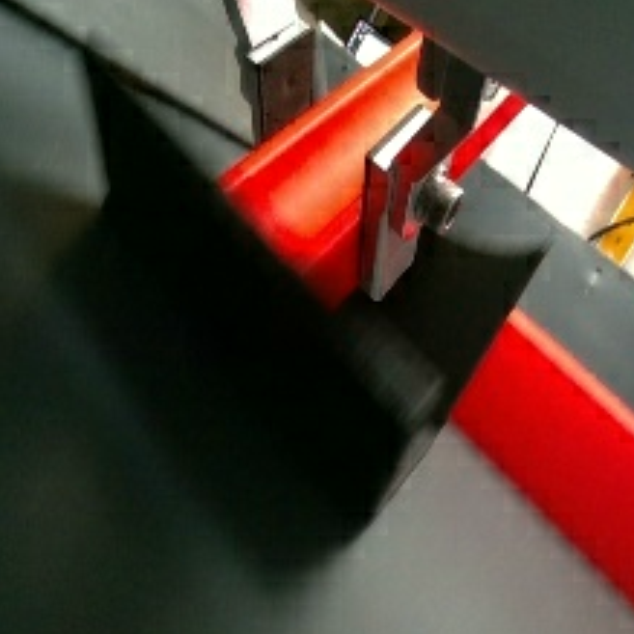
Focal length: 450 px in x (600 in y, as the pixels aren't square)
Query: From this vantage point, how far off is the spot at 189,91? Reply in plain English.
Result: The spot at 189,91 lies at roughly 15.0in from the camera.
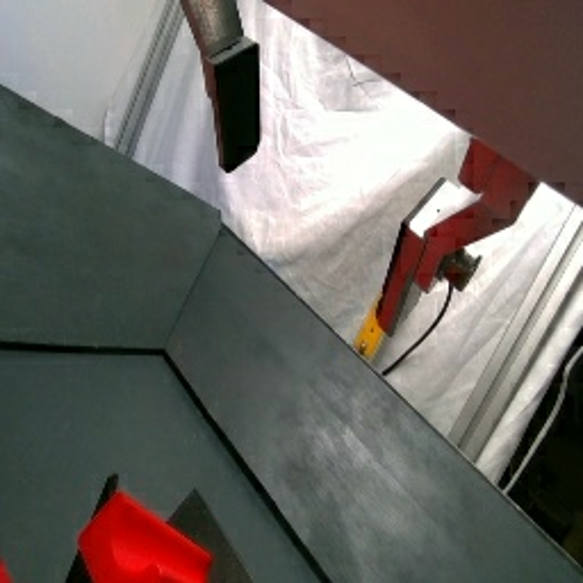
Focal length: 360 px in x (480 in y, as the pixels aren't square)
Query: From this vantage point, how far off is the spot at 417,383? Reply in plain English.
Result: The spot at 417,383 lies at roughly 22.4in from the camera.
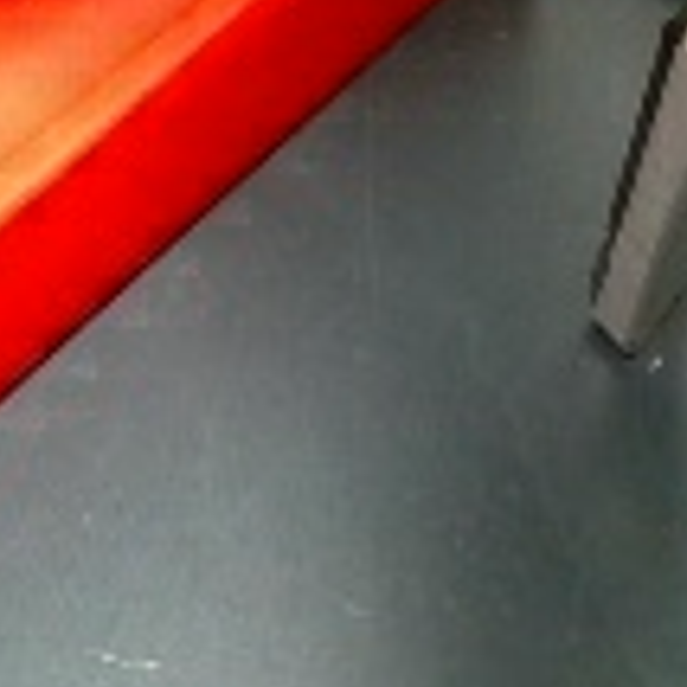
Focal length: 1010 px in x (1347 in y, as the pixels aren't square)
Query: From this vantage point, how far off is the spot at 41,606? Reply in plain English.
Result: The spot at 41,606 lies at roughly 4.7in from the camera.
